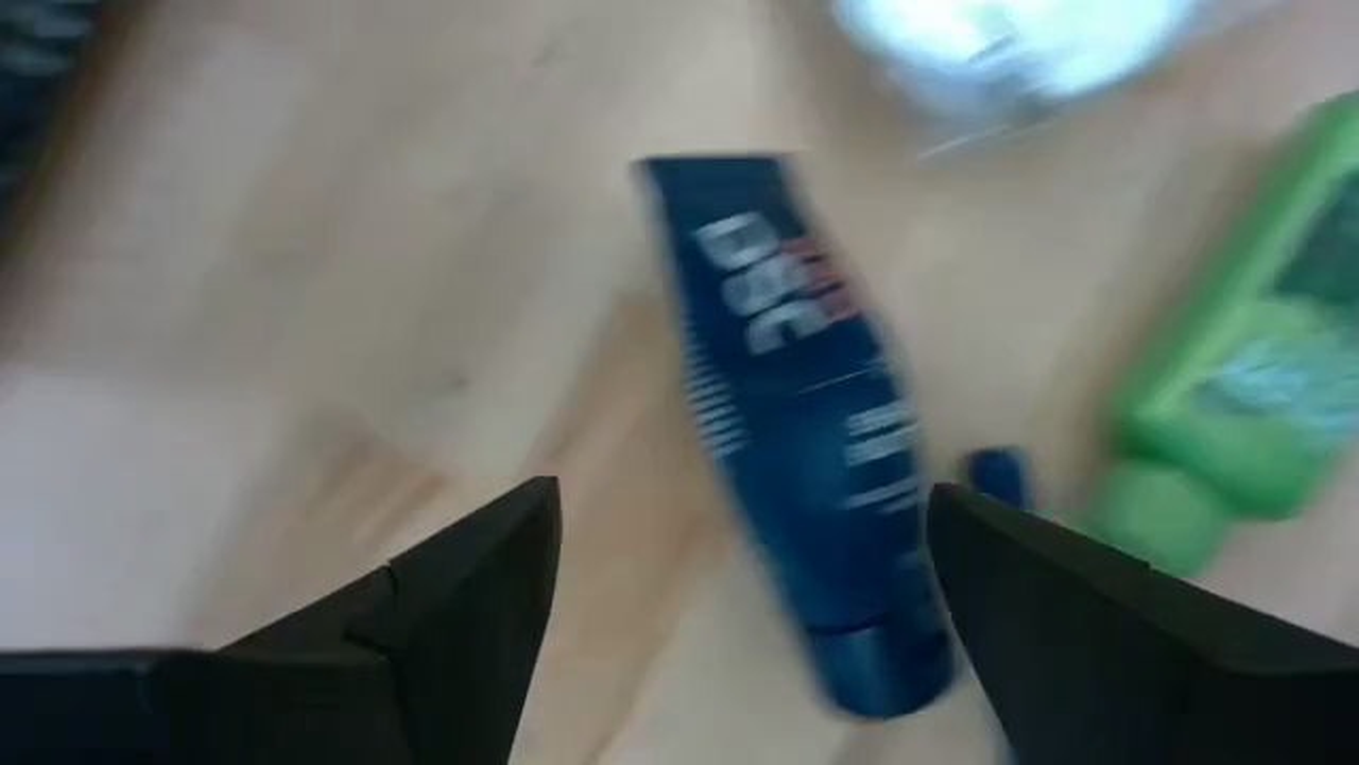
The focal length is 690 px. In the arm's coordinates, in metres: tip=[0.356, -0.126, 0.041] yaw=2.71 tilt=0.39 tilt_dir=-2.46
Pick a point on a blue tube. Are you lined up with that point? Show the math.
Blue tube: at (803, 415)
Spot straight below the gripper: (748, 508)
Gap right in the picture ≈ 0.008 m
Gap up in the picture ≈ 0.015 m
Picture right, in the arm's axes = (cos(yaw), sin(yaw)) = (cos(2.71), sin(2.71)) = (-0.908, 0.418)
Picture up, in the arm's axes = (-sin(yaw), cos(yaw)) = (-0.418, -0.908)
Move = gap right · picture right + gap up · picture up = 0.008 · (-0.908, 0.418) + 0.015 · (-0.418, -0.908) = (-0.014, -0.010) m
Goal = tip + move = (0.356, -0.126) + (-0.014, -0.010) = (0.342, -0.136) m
Distance to move = √((-0.014)² + (-0.010)²) = 0.017 m
Lined up (within 0.02 m)? 0.017 < 0.02, so yes
